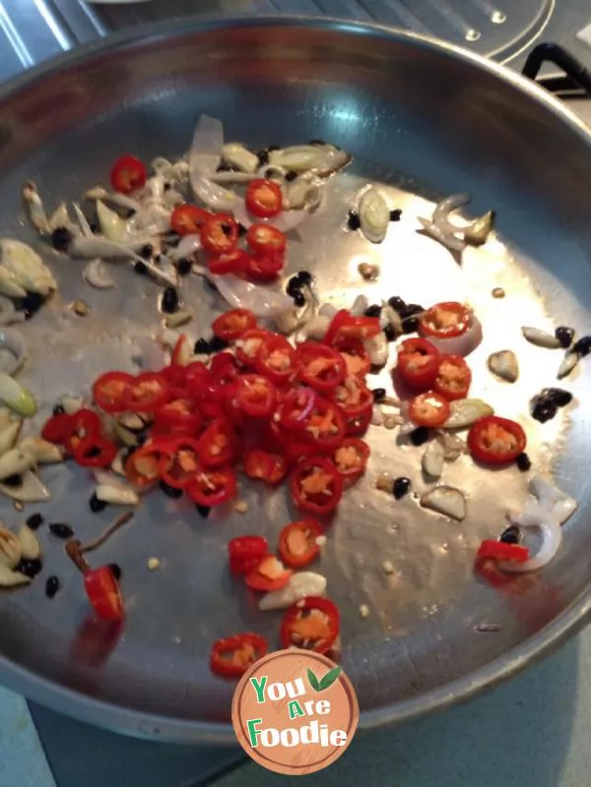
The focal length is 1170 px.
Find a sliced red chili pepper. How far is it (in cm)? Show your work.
Pixel: (495, 440)
Opposite edges: (468, 441), (526, 440)
Size in the image = sqrt((526 - 468)^2 + (441 - 440)^2) = 58 px
Physical size: about 1.8 cm
Depth = focal length * physical size / size in the image = 1170 * 1.8 / 58 = 36.3 cm
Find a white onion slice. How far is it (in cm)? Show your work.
Pixel: (250, 295)
Opposite edges: (208, 277), (288, 307)
Size in the image = sqrt((288 - 208)^2 + (307 - 277)^2) = 85 px
Physical size: about 2.9 cm
Depth = focal length * physical size / size in the image = 1170 * 2.9 / 85 = 39.9 cm
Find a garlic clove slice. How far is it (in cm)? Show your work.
Pixel: (466, 412)
Opposite edges: (443, 424), (490, 405)
Size in the image = sqrt((490 - 443)^2 + (424 - 405)^2) = 51 px
Physical size: about 1.6 cm
Depth = focal length * physical size / size in the image = 1170 * 1.6 / 51 = 36.7 cm
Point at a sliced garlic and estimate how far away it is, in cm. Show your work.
Pixel: (295, 591)
Opposite edges: (259, 607), (325, 577)
Size in the image = sqrt((325 - 259)^2 + (607 - 577)^2) = 72 px
Physical size: about 2.1 cm
Depth = focal length * physical size / size in the image = 1170 * 2.1 / 72 = 34.1 cm
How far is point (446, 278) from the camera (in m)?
0.40
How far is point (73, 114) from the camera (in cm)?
41.6
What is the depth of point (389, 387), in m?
0.38
